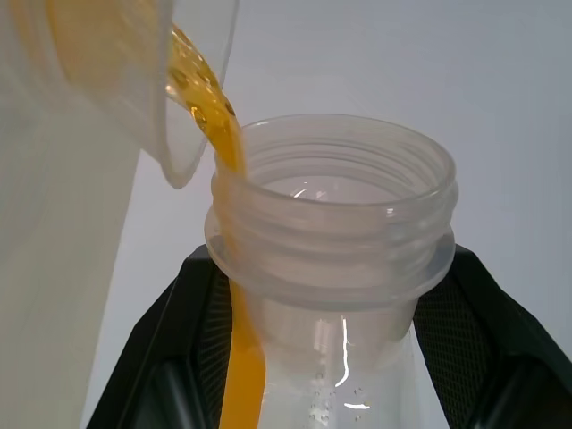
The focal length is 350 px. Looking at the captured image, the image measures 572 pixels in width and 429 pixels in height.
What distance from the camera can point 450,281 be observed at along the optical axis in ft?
0.24

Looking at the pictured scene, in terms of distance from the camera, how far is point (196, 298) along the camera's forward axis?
66 mm

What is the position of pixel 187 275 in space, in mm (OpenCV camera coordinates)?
(-19, 12, 70)

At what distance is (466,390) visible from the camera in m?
0.07

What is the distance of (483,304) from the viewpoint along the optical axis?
6.6 cm

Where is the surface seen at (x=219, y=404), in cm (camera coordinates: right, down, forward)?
(-1.2, 3.8, 6.9)

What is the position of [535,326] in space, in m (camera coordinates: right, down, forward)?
(0.046, 0.021, 0.064)

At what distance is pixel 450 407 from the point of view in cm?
7.1

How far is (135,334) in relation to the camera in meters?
0.06

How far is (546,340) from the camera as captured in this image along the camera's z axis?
63 millimetres

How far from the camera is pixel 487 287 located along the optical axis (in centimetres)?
6.8

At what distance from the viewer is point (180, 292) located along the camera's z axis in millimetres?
67

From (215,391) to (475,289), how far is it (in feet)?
0.18
